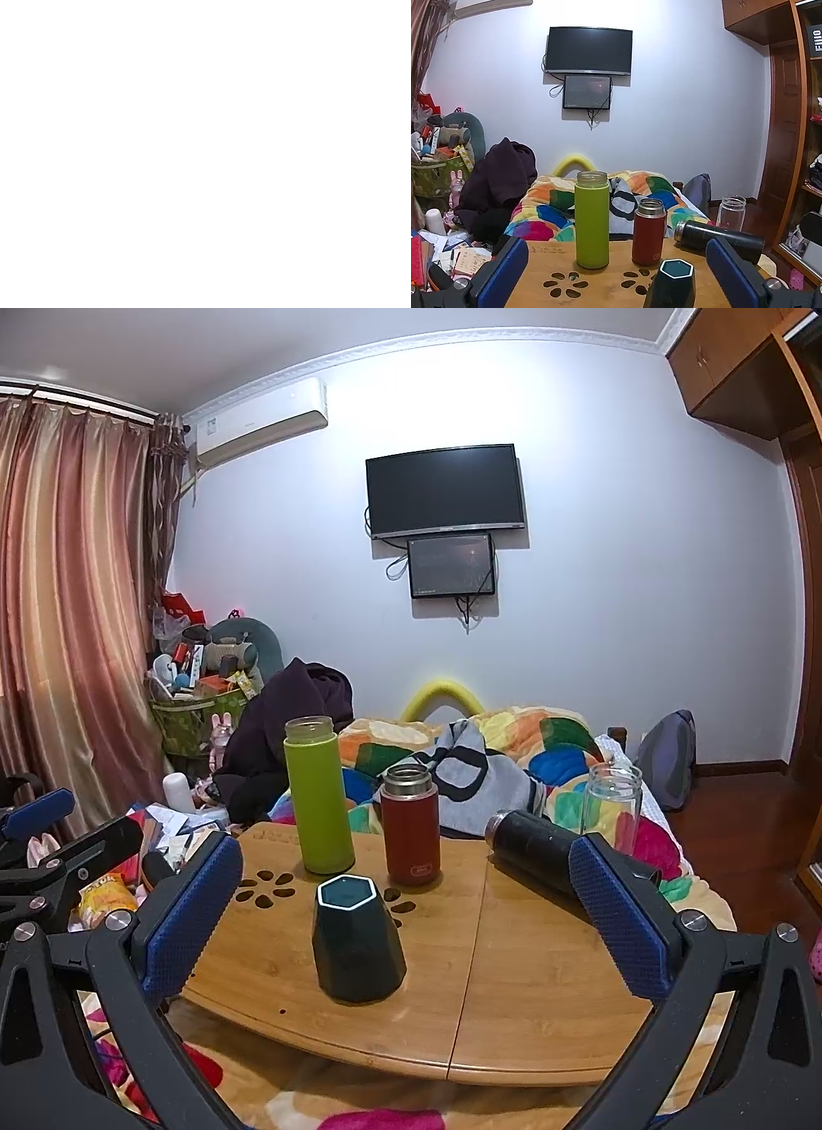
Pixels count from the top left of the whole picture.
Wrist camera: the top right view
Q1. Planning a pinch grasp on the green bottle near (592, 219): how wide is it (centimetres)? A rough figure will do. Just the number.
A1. 6

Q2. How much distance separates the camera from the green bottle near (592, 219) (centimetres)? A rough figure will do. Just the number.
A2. 37

